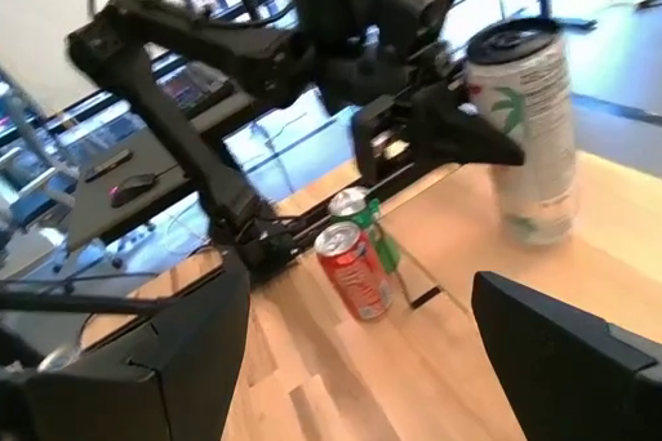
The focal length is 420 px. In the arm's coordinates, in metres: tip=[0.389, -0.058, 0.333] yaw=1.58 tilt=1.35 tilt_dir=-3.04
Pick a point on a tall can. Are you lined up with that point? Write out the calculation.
Tall can: at (518, 63)
Going straight down, the gripper lands: below the image
Gap right in the image ~ 0.094 m
Gap up in the image ~ 0.166 m
Image right, in the arm's axes = (cos(yaw), sin(yaw)) = (cos(1.58), sin(1.58)) = (-0.009, 1.000)
Image up, in the arm's axes = (-sin(yaw), cos(yaw)) = (-1.000, -0.009)
Move = gap right * image right + gap up * image up = 0.094 * (-0.009, 1.000) + 0.166 * (-1.000, -0.009) = (-0.167, 0.093) m
Target = tip + move = (0.389, -0.058) + (-0.167, 0.093) = (0.222, 0.035) m
Distance to move = sqrt((-0.167)**2 + 0.093**2) = 0.191 m
Lined up (within 0.02 m)? 0.191 >= 0.02, so no
